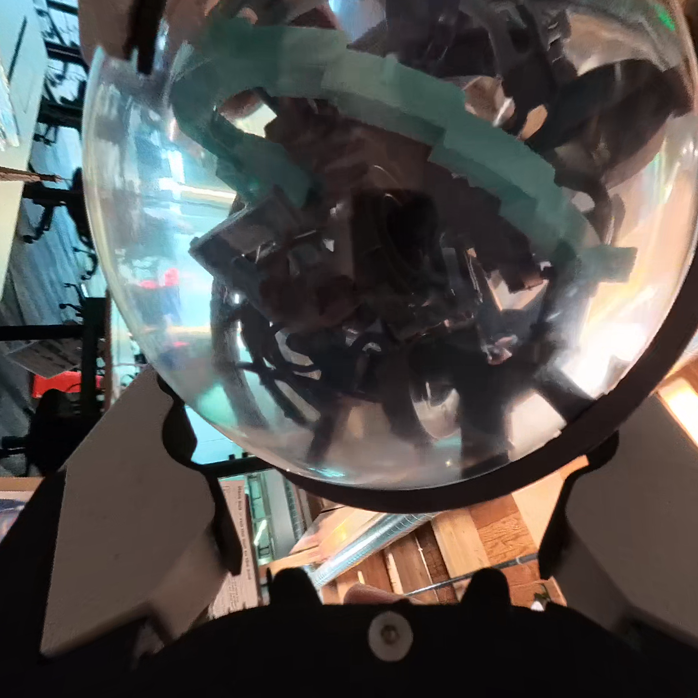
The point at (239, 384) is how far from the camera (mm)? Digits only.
89
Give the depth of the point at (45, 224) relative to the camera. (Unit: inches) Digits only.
152.7
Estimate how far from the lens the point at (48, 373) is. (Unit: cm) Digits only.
275.7
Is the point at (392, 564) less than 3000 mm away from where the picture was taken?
no
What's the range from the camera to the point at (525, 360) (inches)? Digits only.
2.9
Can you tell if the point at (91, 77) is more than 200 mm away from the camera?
no
